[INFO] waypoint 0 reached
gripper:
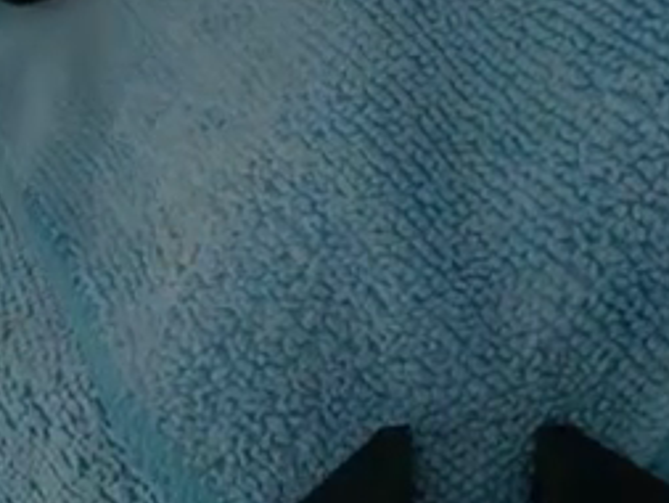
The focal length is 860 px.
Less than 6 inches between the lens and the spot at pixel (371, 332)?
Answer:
Yes
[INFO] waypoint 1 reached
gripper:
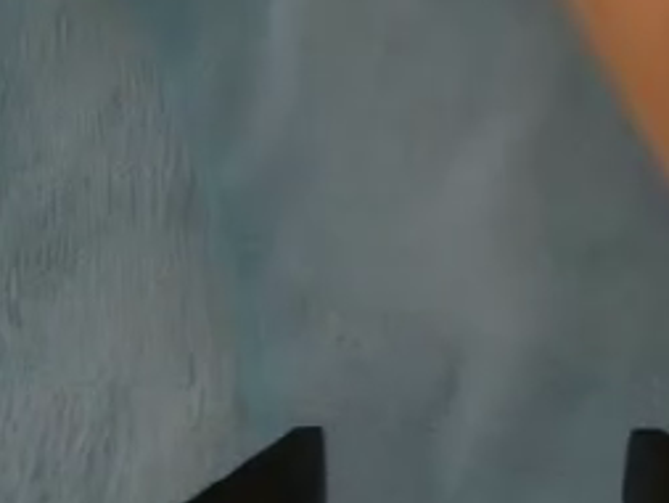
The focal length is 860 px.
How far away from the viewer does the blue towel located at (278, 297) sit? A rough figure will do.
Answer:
8 inches
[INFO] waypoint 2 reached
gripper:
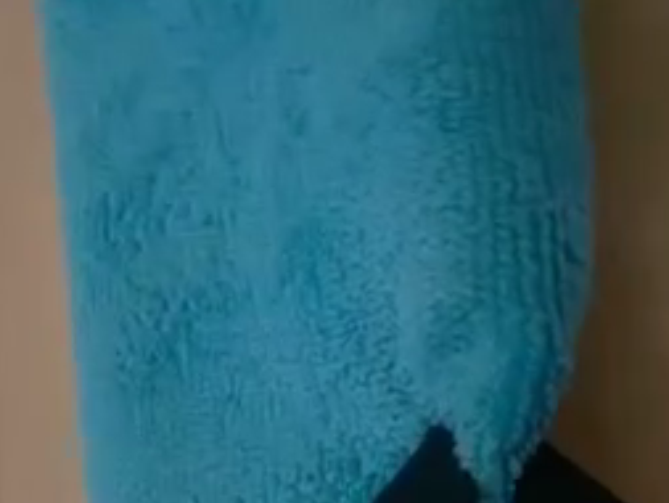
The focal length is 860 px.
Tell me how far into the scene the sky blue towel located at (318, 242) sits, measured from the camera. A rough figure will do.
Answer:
5 inches
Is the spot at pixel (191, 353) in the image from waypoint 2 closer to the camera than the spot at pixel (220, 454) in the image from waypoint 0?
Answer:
No
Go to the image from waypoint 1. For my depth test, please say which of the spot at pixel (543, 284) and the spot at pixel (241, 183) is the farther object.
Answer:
The spot at pixel (241, 183)
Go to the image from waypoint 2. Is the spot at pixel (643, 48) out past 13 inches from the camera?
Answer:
No
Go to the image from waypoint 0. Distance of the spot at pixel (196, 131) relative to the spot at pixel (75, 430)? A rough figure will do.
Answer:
2 inches
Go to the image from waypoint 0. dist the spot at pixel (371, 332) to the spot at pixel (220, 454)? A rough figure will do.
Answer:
1 inch
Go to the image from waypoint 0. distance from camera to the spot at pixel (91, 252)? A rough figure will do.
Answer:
6 inches
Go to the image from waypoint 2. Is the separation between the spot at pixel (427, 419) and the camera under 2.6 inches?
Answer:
No
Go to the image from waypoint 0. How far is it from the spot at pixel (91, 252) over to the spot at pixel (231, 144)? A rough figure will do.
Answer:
1 inch
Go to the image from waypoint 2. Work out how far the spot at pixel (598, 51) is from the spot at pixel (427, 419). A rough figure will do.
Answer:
3 inches
